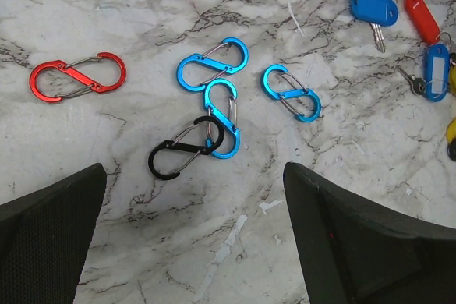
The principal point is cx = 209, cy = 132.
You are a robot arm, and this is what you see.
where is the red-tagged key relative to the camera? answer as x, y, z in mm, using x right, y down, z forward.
174, -96, 250
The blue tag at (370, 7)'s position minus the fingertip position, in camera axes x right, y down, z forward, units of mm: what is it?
132, -115, 84
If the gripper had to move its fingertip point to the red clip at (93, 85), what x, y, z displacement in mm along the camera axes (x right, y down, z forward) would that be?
-58, -45, 22
